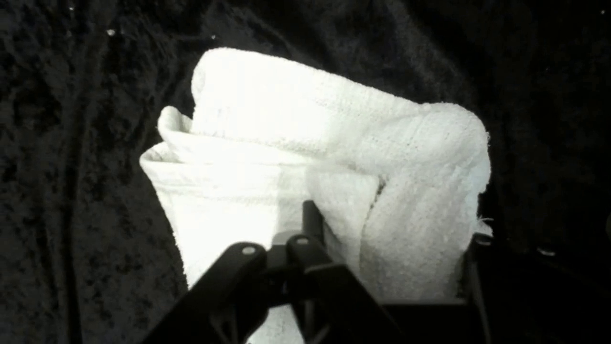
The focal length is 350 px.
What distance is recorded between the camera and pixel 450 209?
0.132 m

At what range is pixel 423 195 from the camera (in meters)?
0.135

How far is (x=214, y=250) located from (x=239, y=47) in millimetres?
116

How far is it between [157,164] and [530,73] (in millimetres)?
187

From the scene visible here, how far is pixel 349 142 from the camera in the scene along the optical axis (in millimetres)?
160

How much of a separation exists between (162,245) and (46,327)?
0.118m

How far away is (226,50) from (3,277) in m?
0.247

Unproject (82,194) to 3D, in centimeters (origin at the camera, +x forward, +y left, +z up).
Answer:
(23.7, 15.0, -1.5)

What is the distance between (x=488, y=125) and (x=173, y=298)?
0.216m

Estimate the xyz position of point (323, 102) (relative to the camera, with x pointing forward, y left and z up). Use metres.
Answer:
(0.164, -0.009, 0.033)

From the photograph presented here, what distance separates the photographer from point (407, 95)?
0.616 feet

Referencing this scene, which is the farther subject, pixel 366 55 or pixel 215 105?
pixel 366 55

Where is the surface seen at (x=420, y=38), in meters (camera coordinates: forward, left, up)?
(0.184, -0.060, 0.070)

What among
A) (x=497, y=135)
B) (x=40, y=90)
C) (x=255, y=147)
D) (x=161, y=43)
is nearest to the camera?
(x=255, y=147)

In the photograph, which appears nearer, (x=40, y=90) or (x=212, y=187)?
(x=212, y=187)

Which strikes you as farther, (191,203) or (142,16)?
(142,16)

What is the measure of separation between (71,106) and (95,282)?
11.9 cm

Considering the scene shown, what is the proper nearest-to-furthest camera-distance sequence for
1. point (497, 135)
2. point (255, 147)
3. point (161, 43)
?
point (255, 147), point (497, 135), point (161, 43)

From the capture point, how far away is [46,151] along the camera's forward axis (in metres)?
0.239

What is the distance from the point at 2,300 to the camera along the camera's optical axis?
0.260m

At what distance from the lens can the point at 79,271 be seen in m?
0.243

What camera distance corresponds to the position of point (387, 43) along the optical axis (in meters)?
0.188

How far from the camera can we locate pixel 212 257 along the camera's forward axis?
6.52 inches
